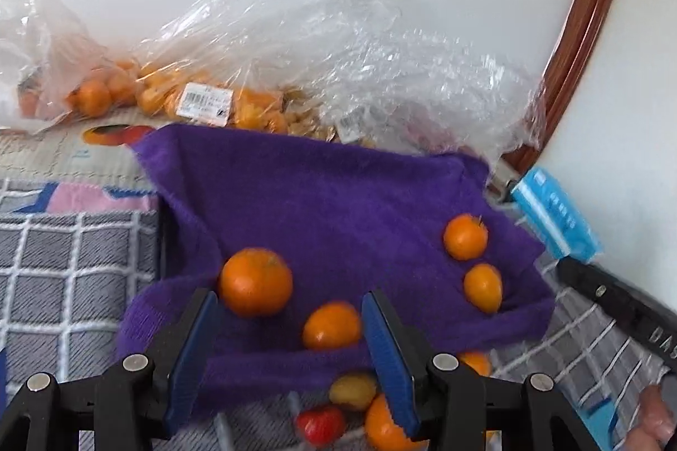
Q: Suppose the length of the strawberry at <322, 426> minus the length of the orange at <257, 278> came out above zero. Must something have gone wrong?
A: yes
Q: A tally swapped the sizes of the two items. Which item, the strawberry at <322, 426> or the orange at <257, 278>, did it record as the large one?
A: the strawberry
